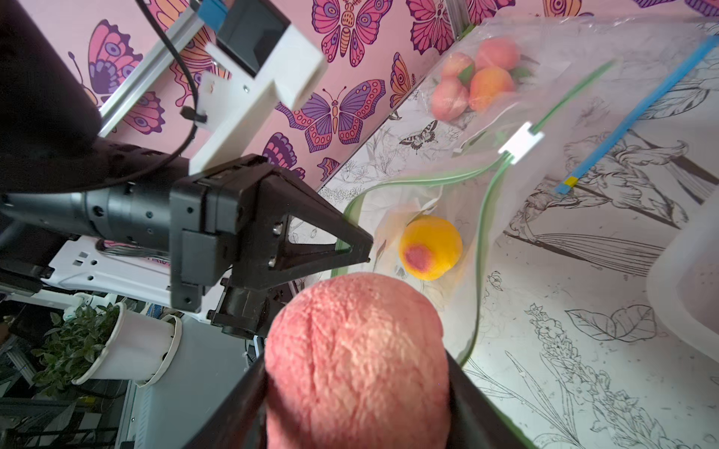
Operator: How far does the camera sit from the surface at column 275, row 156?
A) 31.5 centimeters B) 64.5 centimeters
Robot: B
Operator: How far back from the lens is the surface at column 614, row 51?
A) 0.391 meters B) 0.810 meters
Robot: A
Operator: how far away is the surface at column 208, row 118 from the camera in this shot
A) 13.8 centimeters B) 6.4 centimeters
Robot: A
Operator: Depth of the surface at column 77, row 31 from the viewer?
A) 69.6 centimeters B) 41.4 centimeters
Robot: B
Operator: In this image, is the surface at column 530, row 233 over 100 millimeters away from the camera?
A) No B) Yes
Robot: B
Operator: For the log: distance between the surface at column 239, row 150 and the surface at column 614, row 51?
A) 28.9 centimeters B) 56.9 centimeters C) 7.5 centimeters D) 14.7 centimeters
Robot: B
